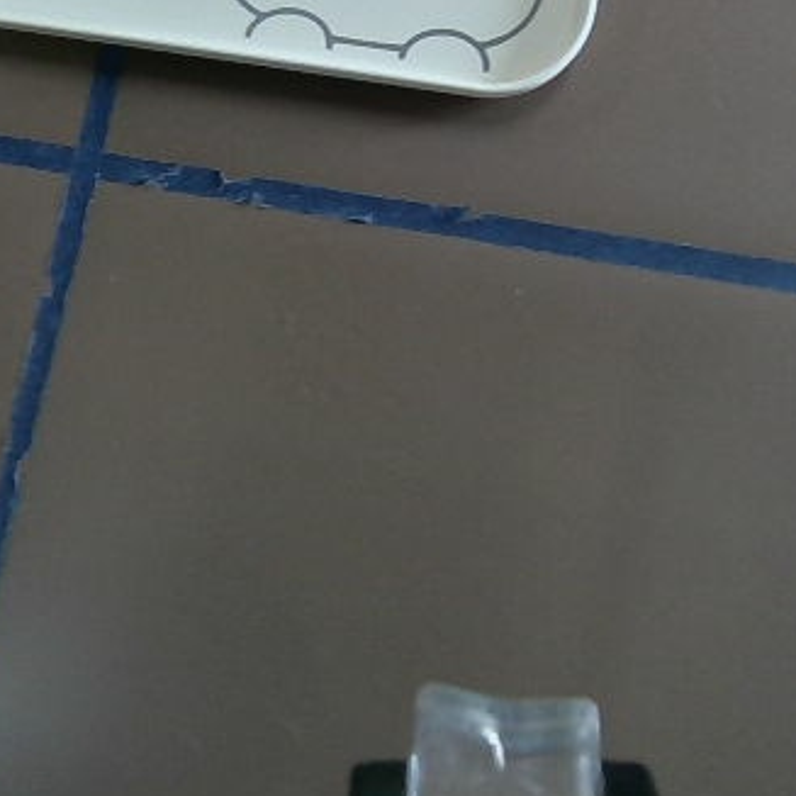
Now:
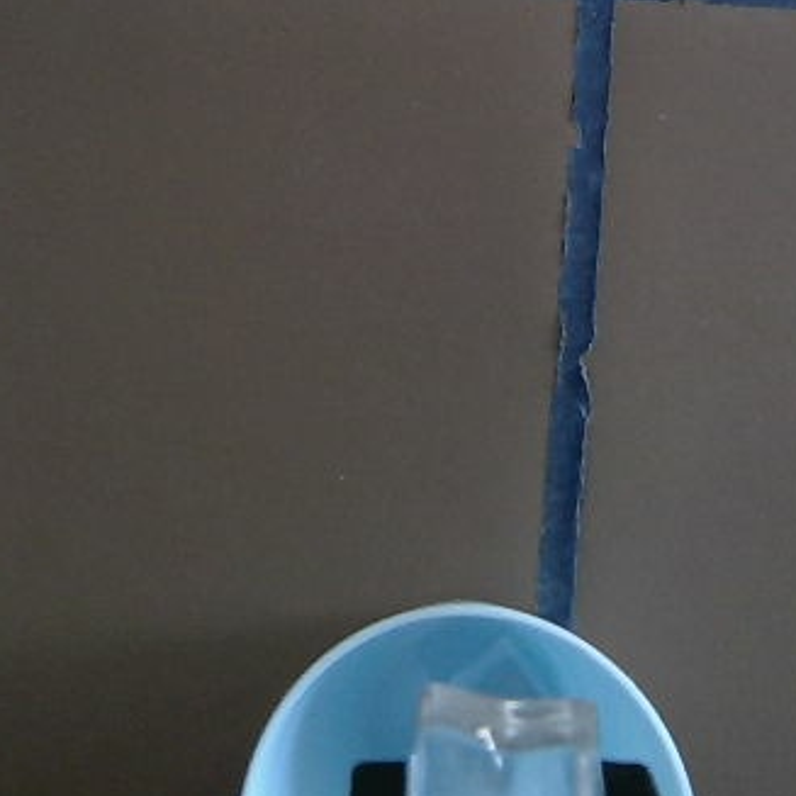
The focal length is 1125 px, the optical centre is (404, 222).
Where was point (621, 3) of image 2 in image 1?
[101, 184]
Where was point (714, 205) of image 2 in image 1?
[139, 351]
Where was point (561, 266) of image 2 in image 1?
[17, 388]
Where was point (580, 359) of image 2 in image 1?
[17, 463]
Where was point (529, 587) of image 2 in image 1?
out of view
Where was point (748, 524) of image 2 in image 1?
[117, 603]
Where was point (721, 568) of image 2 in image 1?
[90, 635]
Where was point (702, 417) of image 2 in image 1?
[98, 516]
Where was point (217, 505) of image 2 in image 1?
out of view
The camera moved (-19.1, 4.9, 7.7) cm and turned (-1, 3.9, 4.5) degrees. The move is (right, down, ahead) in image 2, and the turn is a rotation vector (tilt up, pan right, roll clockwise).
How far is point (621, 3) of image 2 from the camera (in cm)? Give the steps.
Same point in image 1: (101, 184)
Lens distortion: small
Without the rotation = (101, 184) rotated by (1, -3.9, -4.5) degrees = (14, 191)
Disparity in x = 14 - 621 = -607 px
Pixels from centre = 14 - 404 = -390 px
Depth = (focal length * move right - pixels from centre * move ahead) / disparity = (1125 * (-19.1) - (-390) * 7.7) / (-607) = (-21487.5 - (-3003)) / (-607) = -18484.5 / (-607) = 30.5 cm
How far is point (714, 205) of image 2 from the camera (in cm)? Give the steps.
Same point in image 1: (139, 351)
Lens distortion: small
Without the rotation = (139, 351) rotated by (1, -3.9, -4.5) degrees = (68, 357)
Disparity in x = 68 - 714 = -646 px
Pixels from centre = 68 - 404 = -336 px
Depth = (focal length * move right - pixels from centre * move ahead) / disparity = (1125 * (-19.1) - (-336) * 7.7) / (-646) = (-21487.5 - (-2587.2)) / (-646) = -18900.3 / (-646) = 29.3 cm
